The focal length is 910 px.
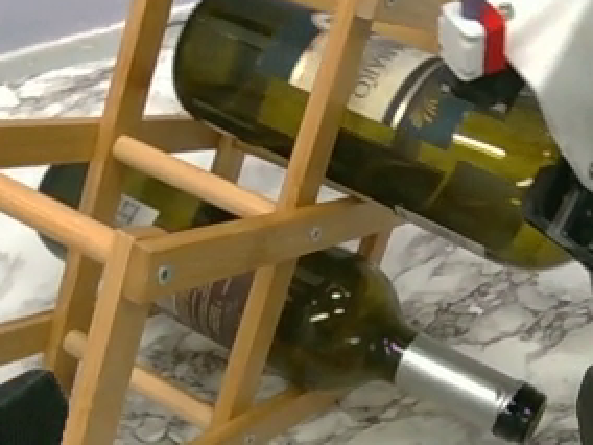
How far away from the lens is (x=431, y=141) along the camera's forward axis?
389 millimetres

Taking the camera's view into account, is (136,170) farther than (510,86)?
Yes

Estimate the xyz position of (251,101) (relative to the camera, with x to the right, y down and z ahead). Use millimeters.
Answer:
(-20, -57, 440)

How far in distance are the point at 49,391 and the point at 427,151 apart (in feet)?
0.884

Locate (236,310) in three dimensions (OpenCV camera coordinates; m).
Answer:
(-0.028, 0.043, 0.442)

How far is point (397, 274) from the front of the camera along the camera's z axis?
1.848ft

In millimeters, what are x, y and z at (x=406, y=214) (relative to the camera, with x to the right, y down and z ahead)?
(51, -3, 413)

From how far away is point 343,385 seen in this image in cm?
44.3

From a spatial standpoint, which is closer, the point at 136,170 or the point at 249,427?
the point at 249,427

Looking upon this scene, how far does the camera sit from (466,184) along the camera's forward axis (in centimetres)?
38.3

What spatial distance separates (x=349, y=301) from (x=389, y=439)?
0.105 meters

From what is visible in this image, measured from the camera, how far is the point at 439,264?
56.2 centimetres

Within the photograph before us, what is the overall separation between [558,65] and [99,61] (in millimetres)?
513

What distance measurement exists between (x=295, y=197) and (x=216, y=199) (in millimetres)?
44

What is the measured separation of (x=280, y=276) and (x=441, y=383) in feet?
0.300

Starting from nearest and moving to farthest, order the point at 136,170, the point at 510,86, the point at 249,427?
1. the point at 510,86
2. the point at 249,427
3. the point at 136,170

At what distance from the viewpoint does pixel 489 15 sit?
28.1 centimetres

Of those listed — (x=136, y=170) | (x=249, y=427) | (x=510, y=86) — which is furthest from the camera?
(x=136, y=170)

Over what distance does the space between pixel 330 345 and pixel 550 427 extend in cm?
14.5

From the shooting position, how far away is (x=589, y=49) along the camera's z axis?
284mm

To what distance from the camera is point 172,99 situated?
0.698 metres

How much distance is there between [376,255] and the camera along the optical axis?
497 millimetres
